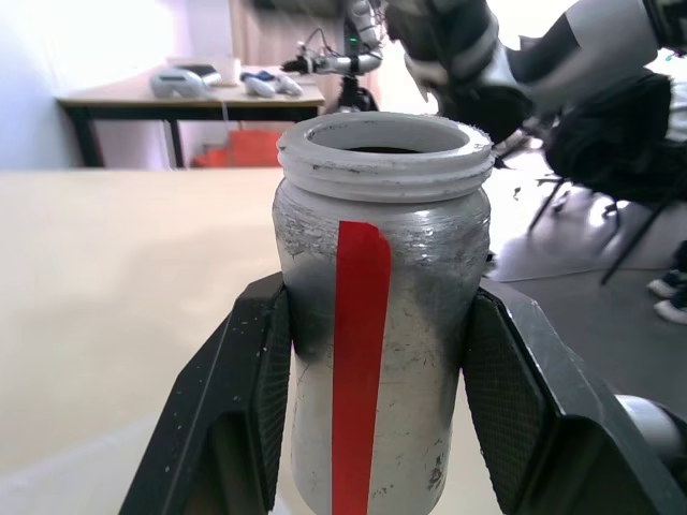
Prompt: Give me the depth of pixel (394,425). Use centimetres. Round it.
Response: 8 cm

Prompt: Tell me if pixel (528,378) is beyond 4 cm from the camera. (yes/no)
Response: Yes

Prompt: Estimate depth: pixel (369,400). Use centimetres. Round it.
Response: 8 cm

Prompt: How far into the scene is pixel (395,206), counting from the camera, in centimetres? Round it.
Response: 7 cm

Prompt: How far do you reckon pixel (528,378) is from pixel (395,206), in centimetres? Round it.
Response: 3 cm

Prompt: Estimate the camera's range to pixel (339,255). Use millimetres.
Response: 71 mm

